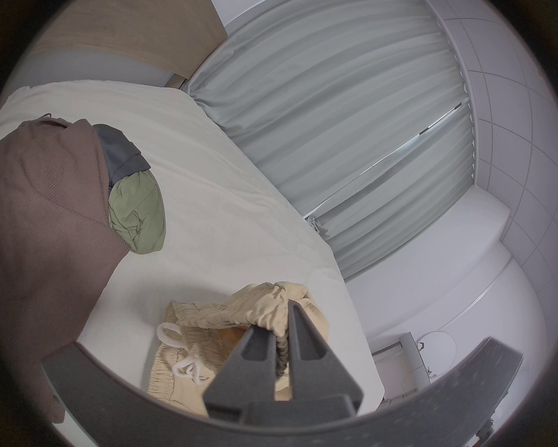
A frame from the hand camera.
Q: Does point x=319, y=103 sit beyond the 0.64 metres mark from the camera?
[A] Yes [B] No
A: [A] Yes
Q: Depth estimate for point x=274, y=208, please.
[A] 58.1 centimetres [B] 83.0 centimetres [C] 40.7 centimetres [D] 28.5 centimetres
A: [B] 83.0 centimetres
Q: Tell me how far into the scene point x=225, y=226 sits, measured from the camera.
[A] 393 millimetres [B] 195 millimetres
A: [A] 393 millimetres
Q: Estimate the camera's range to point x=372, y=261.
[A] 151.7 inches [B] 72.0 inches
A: [B] 72.0 inches
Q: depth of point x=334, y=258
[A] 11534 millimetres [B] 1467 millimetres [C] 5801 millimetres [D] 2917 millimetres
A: [B] 1467 millimetres
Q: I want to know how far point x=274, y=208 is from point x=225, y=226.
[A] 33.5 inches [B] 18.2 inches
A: [B] 18.2 inches
